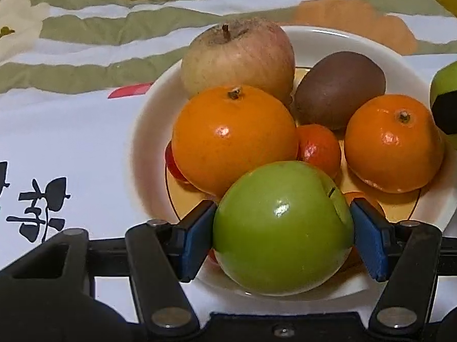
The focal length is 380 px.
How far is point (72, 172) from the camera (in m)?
0.238
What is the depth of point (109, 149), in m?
0.252
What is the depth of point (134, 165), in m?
0.202
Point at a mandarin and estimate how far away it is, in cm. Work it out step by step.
Pixel: (393, 143)
Endpoints: (371, 99), (412, 190)
Apparent size = √((412 − 371)² + (190 − 99)²) = 100 px
Physical size ≈ 5.5 cm
Depth = focal length × physical size ÷ apparent size = 380 × 5.5 ÷ 100 = 20.9 cm
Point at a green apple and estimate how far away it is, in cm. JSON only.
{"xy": [282, 224], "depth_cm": 12.0}
